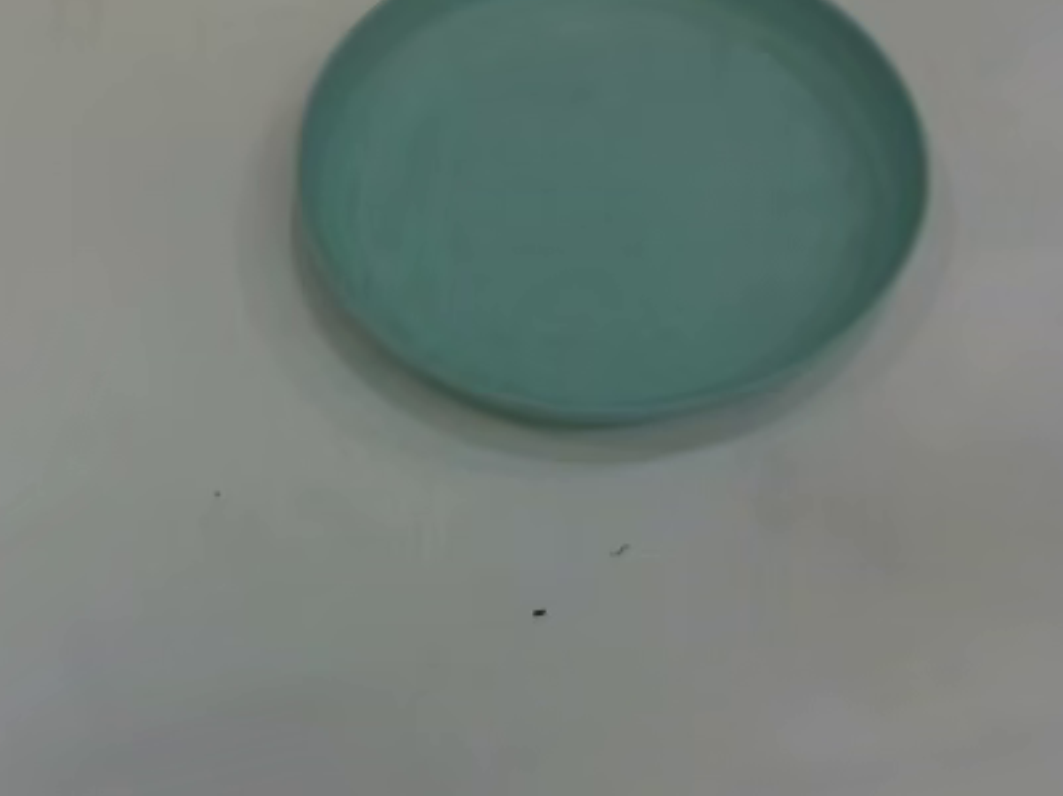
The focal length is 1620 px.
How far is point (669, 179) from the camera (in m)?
0.54
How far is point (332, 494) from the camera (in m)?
0.49
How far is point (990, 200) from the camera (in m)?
0.53
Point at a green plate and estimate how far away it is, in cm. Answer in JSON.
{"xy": [605, 195], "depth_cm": 53.5}
